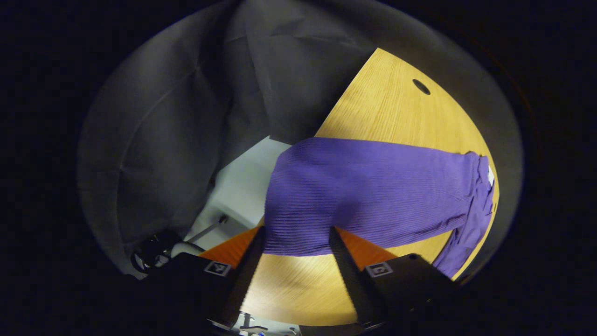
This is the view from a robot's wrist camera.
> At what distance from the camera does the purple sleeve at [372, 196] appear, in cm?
14.9cm
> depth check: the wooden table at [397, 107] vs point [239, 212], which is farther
Point [239, 212]
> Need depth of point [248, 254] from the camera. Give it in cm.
8.3cm
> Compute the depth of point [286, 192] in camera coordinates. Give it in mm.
144mm
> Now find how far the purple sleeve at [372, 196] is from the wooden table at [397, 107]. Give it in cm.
18.3cm
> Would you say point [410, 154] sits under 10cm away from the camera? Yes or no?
No
